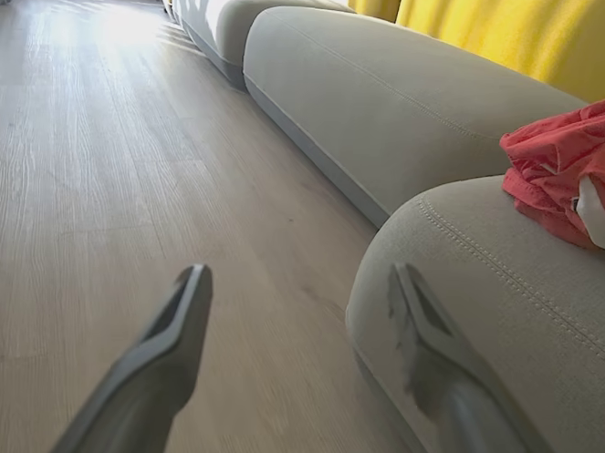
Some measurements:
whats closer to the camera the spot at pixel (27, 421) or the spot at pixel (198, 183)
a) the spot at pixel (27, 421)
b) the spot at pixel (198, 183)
a
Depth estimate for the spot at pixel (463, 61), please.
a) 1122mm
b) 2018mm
a
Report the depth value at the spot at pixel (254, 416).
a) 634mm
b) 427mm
a
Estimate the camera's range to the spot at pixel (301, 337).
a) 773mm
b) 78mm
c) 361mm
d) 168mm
a
